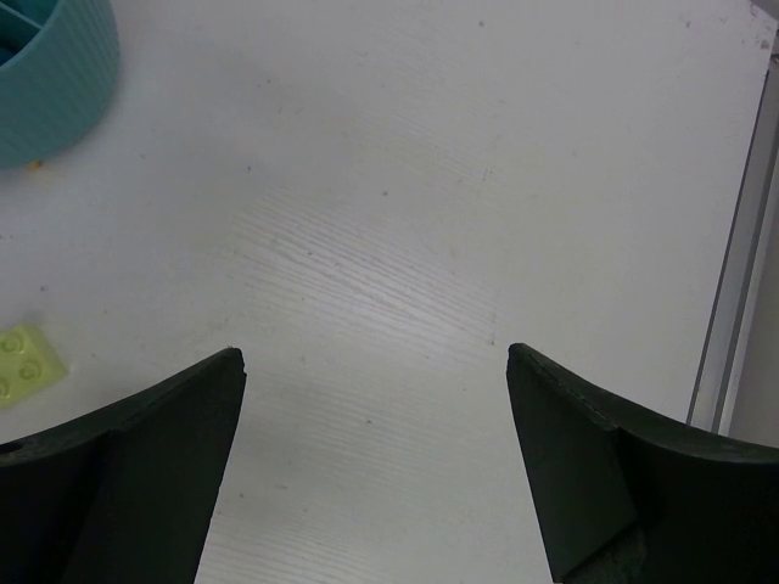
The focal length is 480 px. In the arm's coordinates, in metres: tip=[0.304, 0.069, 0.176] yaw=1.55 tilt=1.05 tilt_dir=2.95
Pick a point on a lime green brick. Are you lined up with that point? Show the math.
Lime green brick: pixel (31, 365)
Where the gripper would land if it went straight down: (314, 364)
Offset right in the image ≈ -0.143 m
Offset up in the image ≈ -0.001 m
Image right, in the arm's axes = (cos(yaw), sin(yaw)) = (cos(1.55), sin(1.55)) = (0.021, 1.000)
Image up, in the arm's axes = (-sin(yaw), cos(yaw)) = (-1.000, 0.021)
Move = offset right * image right + offset up * image up = -0.143 * (0.021, 1.000) + (-0.001) * (-1.000, 0.021) = (-0.002, -0.143) m
Target = tip + move = (0.304, 0.069) + (-0.002, -0.143) = (0.302, -0.074) m
Length of the move = sqrt((-0.002)^2 + (-0.143)^2) = 0.143 m
Lined up (within 0.02 m)? 0.143 >= 0.02, so no
